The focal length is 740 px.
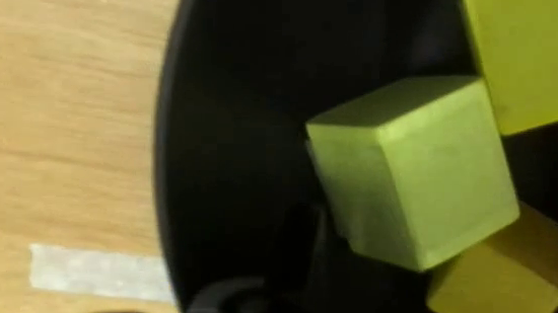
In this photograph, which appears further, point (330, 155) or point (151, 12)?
point (151, 12)

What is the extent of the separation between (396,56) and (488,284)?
0.187 ft

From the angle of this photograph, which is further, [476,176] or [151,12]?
[151,12]

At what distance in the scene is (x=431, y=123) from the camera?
5.81 inches

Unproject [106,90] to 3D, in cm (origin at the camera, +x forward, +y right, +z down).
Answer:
(19.3, -4.2, -1.6)

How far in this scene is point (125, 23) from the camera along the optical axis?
187 millimetres

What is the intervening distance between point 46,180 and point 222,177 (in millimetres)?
70

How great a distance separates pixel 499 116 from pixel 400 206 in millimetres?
31

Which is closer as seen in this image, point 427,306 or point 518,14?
point 518,14

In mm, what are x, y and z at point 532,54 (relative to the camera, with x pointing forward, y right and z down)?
(152, 54, -22)

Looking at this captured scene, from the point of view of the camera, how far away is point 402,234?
0.152m

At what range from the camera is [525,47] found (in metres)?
0.152

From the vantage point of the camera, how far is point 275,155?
6.33 inches

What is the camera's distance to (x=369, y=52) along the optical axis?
168 millimetres

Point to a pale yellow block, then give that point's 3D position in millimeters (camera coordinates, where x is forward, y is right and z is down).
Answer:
(425, 179), at (149, 30, 5)

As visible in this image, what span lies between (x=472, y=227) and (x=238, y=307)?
0.202 ft

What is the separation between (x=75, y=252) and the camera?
207 mm

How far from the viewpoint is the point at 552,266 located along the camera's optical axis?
6.54 inches
